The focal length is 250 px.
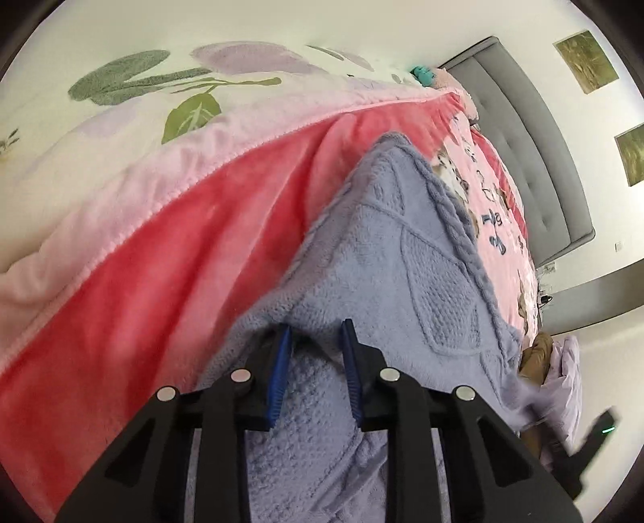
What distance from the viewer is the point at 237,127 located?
0.505 feet

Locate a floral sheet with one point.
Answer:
(121,93)

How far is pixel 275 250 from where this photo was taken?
157 mm

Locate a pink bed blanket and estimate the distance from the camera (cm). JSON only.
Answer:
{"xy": [169, 258], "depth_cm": 11.7}

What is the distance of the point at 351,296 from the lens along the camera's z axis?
0.468 ft

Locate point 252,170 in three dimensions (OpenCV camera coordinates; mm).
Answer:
(-46, -70, 160)

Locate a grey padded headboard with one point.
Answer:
(531, 153)

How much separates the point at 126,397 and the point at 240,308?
8.2 cm

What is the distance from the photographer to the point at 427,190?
21.0 centimetres

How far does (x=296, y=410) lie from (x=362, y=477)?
0.089m

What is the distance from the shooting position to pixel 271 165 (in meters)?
0.171

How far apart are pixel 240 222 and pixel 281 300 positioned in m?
0.059

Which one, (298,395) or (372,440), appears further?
(372,440)

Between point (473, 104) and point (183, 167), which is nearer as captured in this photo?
point (183, 167)

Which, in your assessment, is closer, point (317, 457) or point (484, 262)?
point (317, 457)

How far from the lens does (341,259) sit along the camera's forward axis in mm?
144

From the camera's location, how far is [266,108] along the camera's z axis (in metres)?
0.178

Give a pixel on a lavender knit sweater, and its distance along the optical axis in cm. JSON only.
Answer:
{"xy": [387, 258], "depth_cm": 17.2}

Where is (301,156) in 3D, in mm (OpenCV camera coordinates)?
(-15, -96, 193)

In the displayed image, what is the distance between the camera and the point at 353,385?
0.267 ft

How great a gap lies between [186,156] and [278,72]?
0.740 ft
